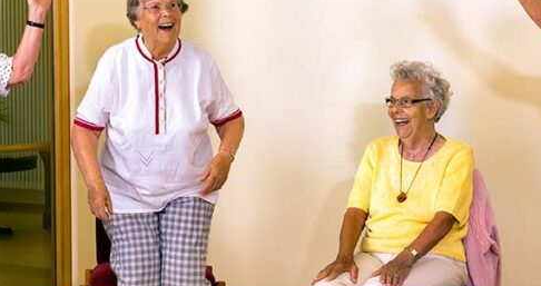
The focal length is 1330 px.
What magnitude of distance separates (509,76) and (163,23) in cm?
162

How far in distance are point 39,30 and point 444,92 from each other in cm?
131

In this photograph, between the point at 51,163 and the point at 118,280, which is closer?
the point at 118,280

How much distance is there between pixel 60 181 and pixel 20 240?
0.33 m

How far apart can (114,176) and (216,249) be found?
2044 millimetres

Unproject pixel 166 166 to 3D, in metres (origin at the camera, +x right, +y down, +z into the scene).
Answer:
(-0.34, 0.08, 4.42)

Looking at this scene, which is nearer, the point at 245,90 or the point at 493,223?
the point at 493,223

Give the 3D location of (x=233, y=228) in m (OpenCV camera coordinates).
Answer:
(-0.18, 0.41, 6.38)

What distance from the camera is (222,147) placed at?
4557mm

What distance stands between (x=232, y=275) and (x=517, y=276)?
1.59m

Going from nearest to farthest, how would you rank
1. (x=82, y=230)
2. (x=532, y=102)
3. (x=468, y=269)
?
(x=468, y=269), (x=532, y=102), (x=82, y=230)

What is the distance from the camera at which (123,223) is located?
444 centimetres

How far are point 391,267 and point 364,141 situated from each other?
6.04 feet

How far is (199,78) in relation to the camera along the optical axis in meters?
4.48

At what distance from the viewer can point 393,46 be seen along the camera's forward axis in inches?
225

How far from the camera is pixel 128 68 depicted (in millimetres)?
4440

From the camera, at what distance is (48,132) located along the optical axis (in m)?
6.10

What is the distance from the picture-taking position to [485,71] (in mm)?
5395

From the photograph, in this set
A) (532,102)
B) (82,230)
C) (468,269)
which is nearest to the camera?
(468,269)

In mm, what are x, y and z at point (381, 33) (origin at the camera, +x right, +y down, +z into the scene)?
(478, -471, 5753)

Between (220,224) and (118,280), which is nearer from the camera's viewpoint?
(118,280)

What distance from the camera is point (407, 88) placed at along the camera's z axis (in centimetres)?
425

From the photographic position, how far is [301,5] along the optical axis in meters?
6.05
